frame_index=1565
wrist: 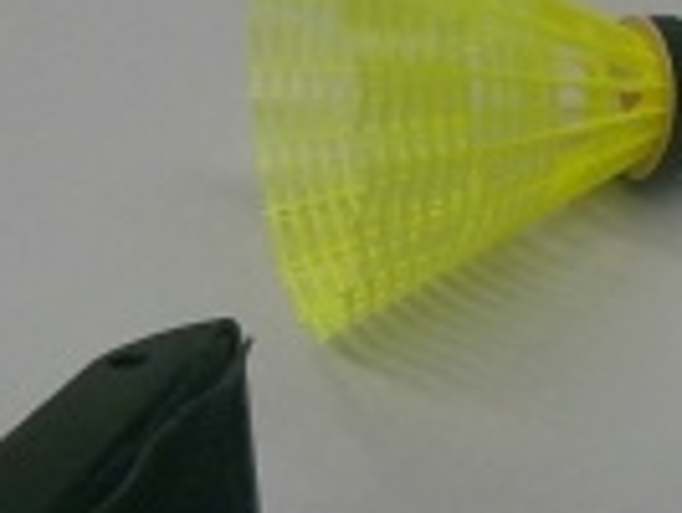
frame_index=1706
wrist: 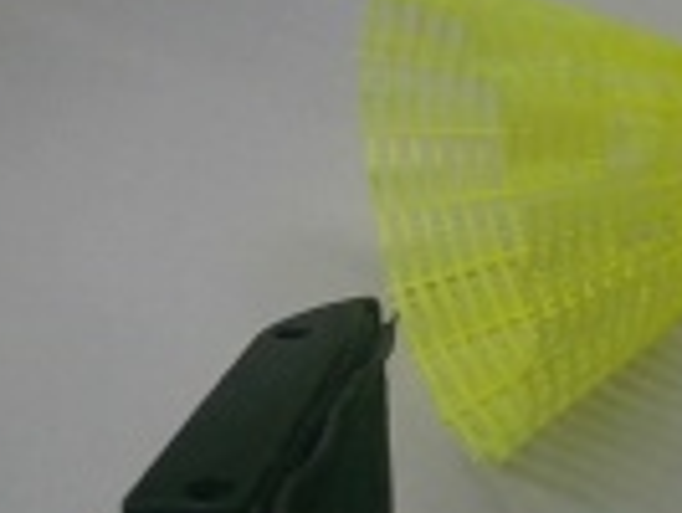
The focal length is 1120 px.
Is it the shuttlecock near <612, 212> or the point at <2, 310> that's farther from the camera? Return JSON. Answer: {"estimate": "point at <2, 310>"}
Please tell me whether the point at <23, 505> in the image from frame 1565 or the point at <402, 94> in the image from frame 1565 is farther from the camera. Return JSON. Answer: {"estimate": "point at <402, 94> in the image from frame 1565"}
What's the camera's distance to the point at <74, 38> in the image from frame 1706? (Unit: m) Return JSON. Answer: {"estimate_m": 0.241}
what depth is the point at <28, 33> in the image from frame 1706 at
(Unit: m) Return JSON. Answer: {"estimate_m": 0.247}
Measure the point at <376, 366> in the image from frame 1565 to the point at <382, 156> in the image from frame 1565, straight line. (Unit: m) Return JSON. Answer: {"estimate_m": 0.038}
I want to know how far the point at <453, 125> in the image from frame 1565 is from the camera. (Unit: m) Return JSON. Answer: {"estimate_m": 0.147}
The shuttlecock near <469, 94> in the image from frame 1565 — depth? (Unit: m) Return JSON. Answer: {"estimate_m": 0.149}
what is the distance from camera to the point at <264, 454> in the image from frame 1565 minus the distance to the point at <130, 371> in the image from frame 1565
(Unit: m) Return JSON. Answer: {"estimate_m": 0.070}
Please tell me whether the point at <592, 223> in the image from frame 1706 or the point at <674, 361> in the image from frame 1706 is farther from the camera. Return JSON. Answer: {"estimate": "point at <674, 361> in the image from frame 1706"}
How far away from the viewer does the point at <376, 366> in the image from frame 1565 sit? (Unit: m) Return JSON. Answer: {"estimate_m": 0.166}
